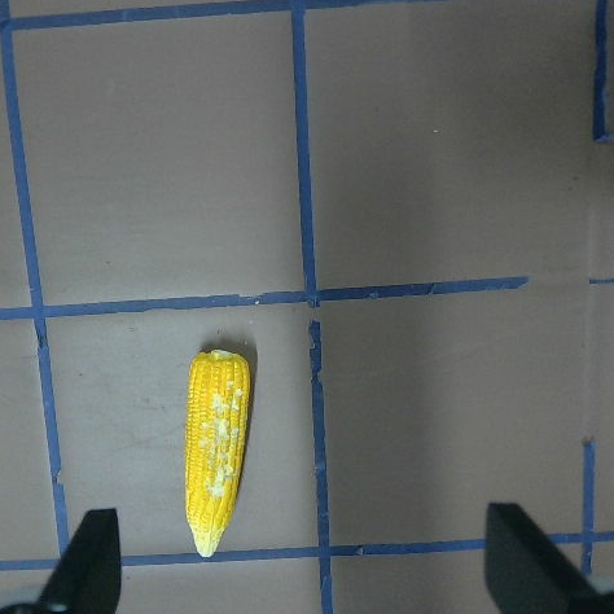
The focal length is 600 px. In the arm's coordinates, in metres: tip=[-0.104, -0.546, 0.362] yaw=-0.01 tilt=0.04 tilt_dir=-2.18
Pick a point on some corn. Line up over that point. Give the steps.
Corn: pixel (219, 375)
Going straight down, the gripper lands at: (275, 314)
Gap right in the picture ≈ -0.047 m
Gap up in the picture ≈ -0.044 m
Picture right, in the arm's axes = (cos(yaw), sin(yaw)) = (cos(-0.01), sin(-0.01)) = (1.000, -0.010)
Picture up, in the arm's axes = (-sin(yaw), cos(yaw)) = (0.010, 1.000)
Move = gap right × picture right + gap up × picture up = -0.047 × (1.000, -0.010) + (-0.044) × (0.010, 1.000) = (-0.047, -0.044) m
Target = tip + move = (-0.104, -0.546) + (-0.047, -0.044) = (-0.151, -0.590) m
Distance to move = √((-0.047)² + (-0.044)²) = 0.064 m
Lined up to begin with (within 0.02 m)? 0.064 ≥ 0.02, so no
